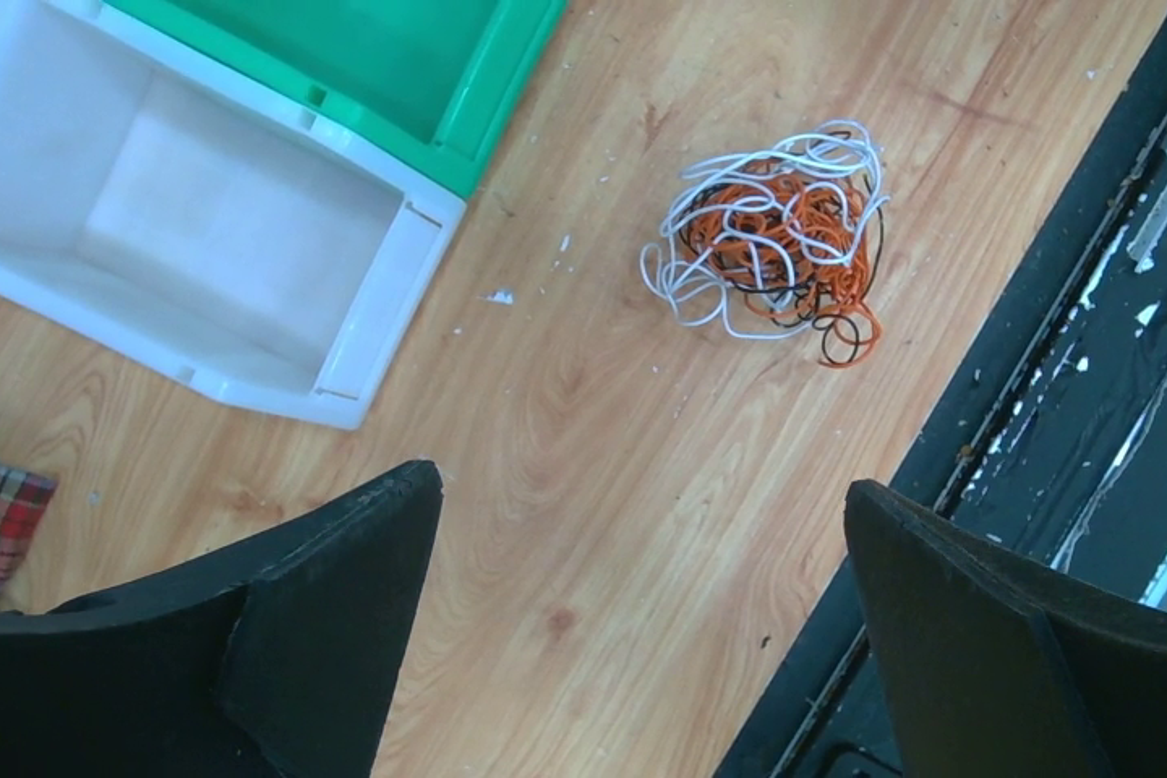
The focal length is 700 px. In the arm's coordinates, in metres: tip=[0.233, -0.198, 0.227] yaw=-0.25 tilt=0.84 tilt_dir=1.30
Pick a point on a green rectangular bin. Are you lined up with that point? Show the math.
Green rectangular bin: at (365, 57)
Going straight down, the gripper lands at: (633, 419)
Gap right in the image ~ -0.136 m
Gap up in the image ~ 0.177 m
Image right, in the arm's axes = (cos(yaw), sin(yaw)) = (cos(-0.25), sin(-0.25)) = (0.969, -0.247)
Image up, in the arm's axes = (-sin(yaw), cos(yaw)) = (0.247, 0.969)
Move = gap right * image right + gap up * image up = -0.136 * (0.969, -0.247) + 0.177 * (0.247, 0.969) = (-0.088, 0.205) m
Goal = tip + move = (0.233, -0.198) + (-0.088, 0.205) = (0.145, 0.007) m
Length of the move = sqrt((-0.088)**2 + 0.205**2) = 0.223 m
Lined up (within 0.02 m)? 0.223 >= 0.02, so no
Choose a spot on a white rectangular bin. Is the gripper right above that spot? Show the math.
White rectangular bin: at (381, 308)
Going straight down, the gripper lands at: (633, 419)
Gap right in the image ~ -0.115 m
Gap up in the image ~ 0.050 m
Image right, in the arm's axes = (cos(yaw), sin(yaw)) = (cos(-0.25), sin(-0.25)) = (0.969, -0.247)
Image up, in the arm's axes = (-sin(yaw), cos(yaw)) = (0.247, 0.969)
Move = gap right * image right + gap up * image up = -0.115 * (0.969, -0.247) + 0.050 * (0.247, 0.969) = (-0.099, 0.077) m
Goal = tip + move = (0.233, -0.198) + (-0.099, 0.077) = (0.134, -0.121) m
Length of the move = sqrt((-0.099)**2 + 0.077**2) = 0.125 m
Lined up (within 0.02 m)? 0.125 >= 0.02, so no
